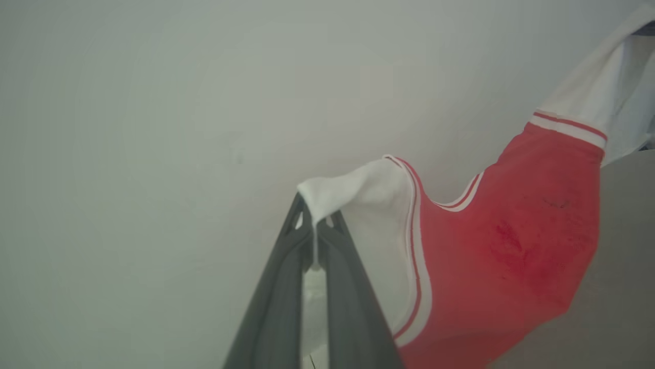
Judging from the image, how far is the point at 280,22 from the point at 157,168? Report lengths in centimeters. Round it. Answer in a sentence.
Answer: The direct distance between the point at 280,22 and the point at 157,168 works out to 21 cm.
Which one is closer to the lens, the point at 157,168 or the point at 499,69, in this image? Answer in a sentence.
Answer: Of the point at 157,168 and the point at 499,69, the shallower in depth is the point at 157,168.
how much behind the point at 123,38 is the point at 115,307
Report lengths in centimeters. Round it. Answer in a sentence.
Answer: The depth gap between the point at 123,38 and the farther point at 115,307 is 10 cm.
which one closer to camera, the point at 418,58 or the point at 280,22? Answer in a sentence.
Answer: The nearer to the camera, of the point at 418,58 and the point at 280,22, is the point at 280,22.
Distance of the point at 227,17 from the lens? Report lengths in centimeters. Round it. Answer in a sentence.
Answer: The point at 227,17 is at a depth of 24 cm.
